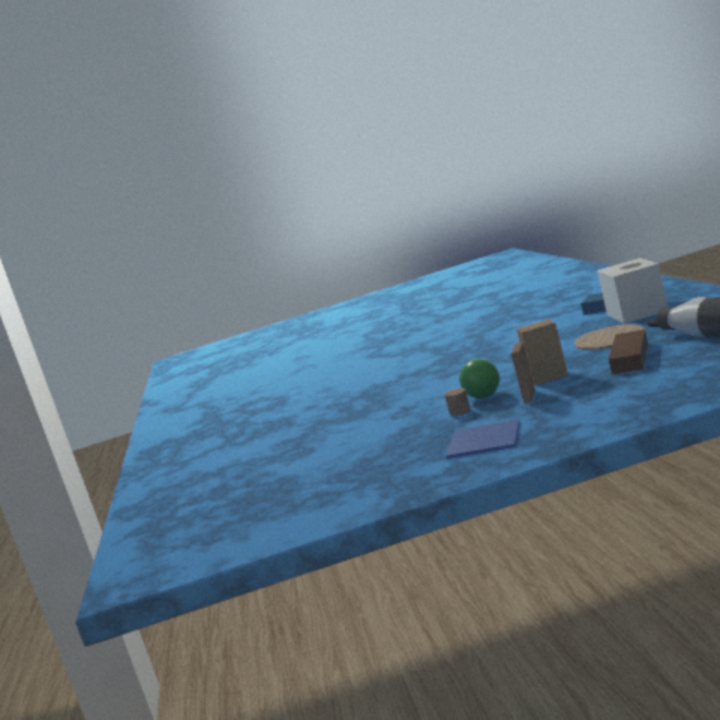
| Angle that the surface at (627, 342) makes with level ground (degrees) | 0 |
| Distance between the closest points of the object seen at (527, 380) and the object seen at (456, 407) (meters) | 0.066 |
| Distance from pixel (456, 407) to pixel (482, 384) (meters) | 0.046 |
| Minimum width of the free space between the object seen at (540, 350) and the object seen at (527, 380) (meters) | 0.019 |
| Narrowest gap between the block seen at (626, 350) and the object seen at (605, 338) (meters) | 0.012 |
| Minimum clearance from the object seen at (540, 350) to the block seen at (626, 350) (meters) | 0.054 |
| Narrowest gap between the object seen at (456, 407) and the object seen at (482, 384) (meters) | 0.010 |
